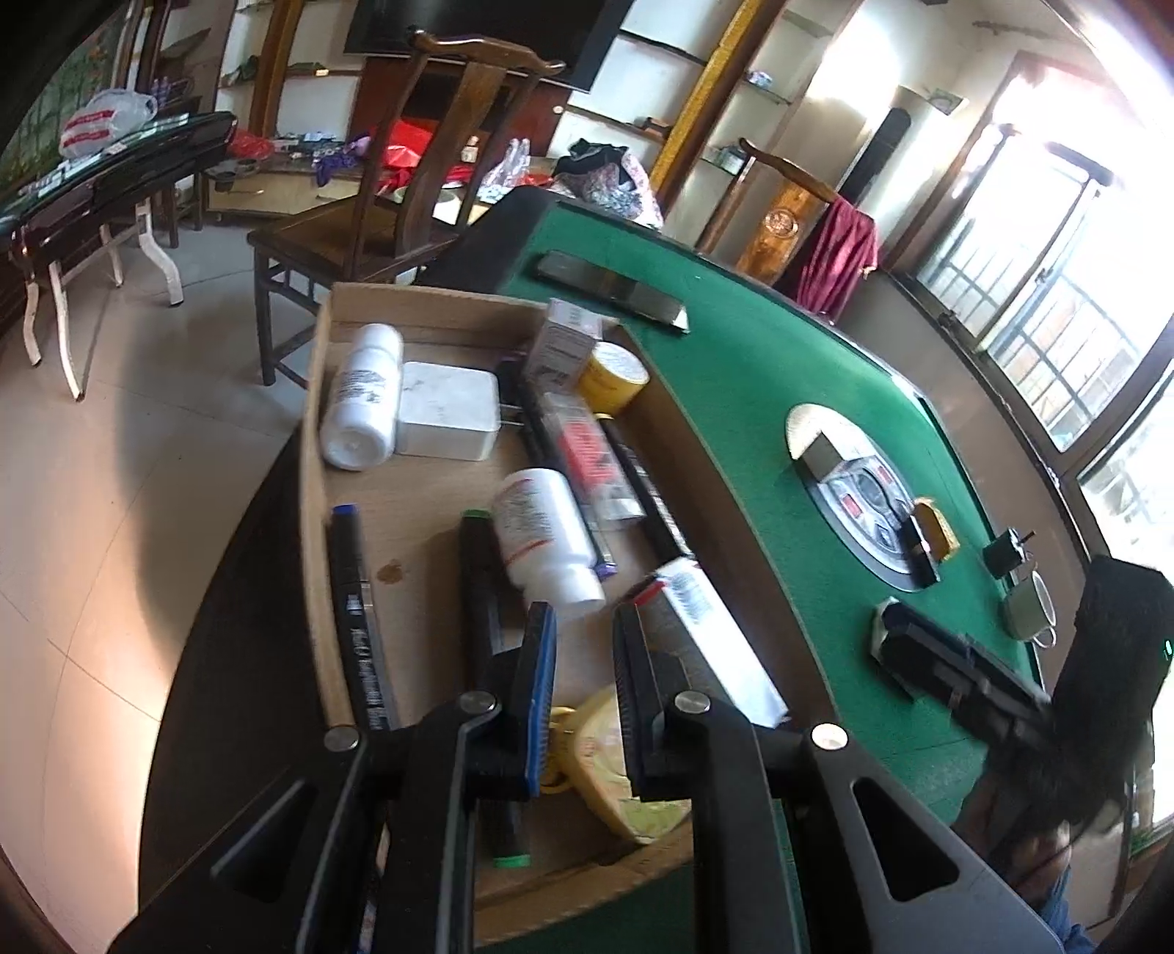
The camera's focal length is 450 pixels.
Working up from the photo's lower edge, would the white bottle @ (548, 555) be met later than the black phone? Answer in JSON.
Answer:
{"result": "no"}
Subtracting the camera distance of the black phone from that of the white bottle @ (548, 555), is the result negative or positive? Answer in JSON.
Answer:
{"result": "negative"}
Considering only the black phone and the white bottle @ (548, 555), is the white bottle @ (548, 555) in the foreground or the background? Answer in JSON.
Answer:
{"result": "the foreground"}
